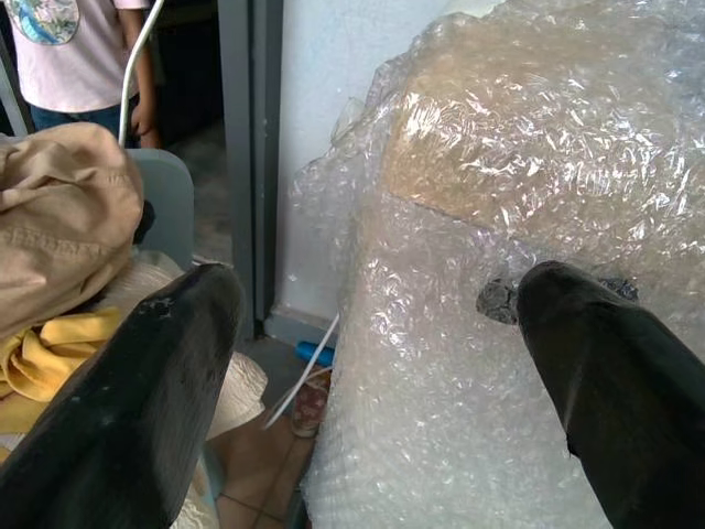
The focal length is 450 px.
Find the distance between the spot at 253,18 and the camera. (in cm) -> 69.0 cm
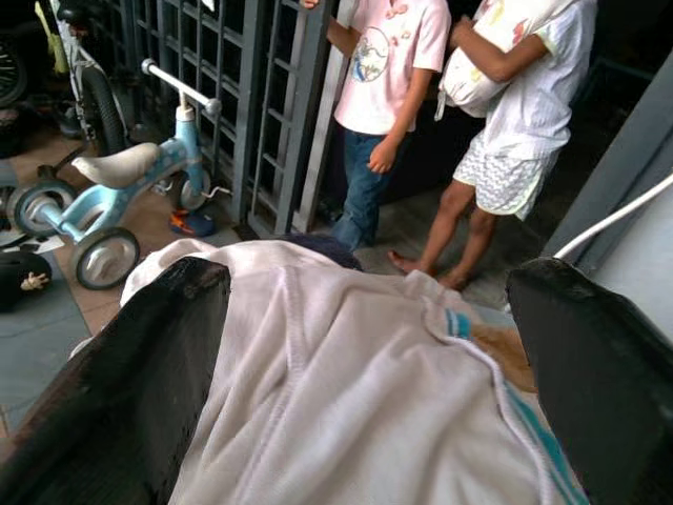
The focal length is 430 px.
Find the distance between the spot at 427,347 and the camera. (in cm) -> 21.6 cm
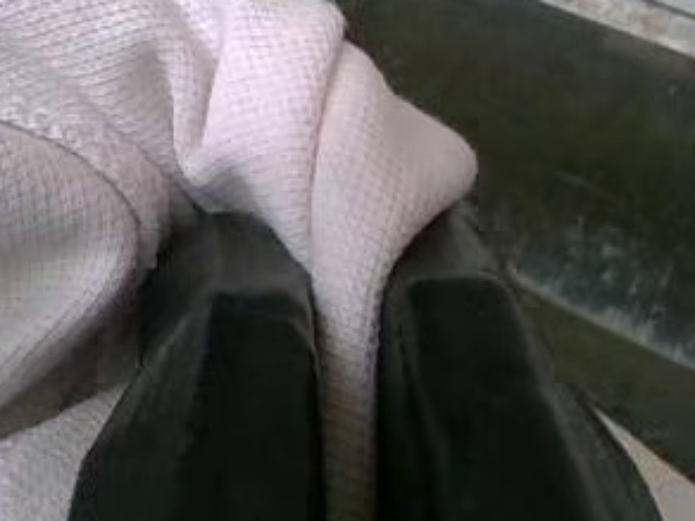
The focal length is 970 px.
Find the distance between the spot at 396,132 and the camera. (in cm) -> 8.1 cm
